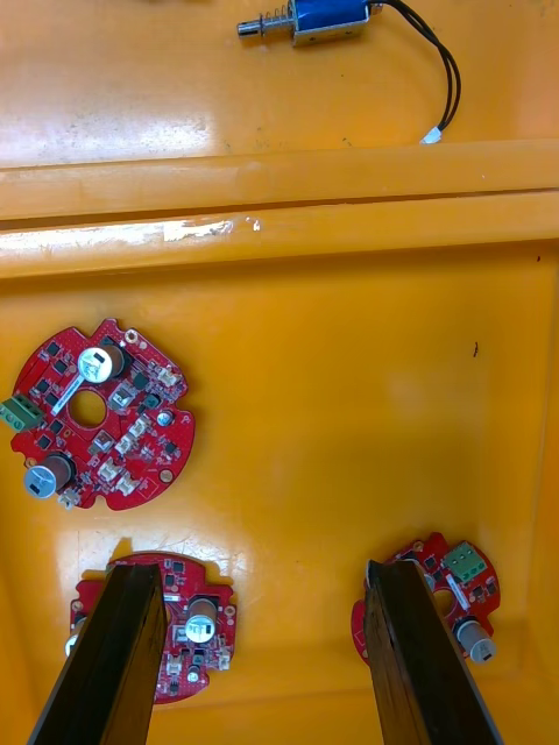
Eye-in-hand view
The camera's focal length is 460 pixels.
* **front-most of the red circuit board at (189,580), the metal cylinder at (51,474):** the metal cylinder
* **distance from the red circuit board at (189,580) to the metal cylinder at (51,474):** 10 cm
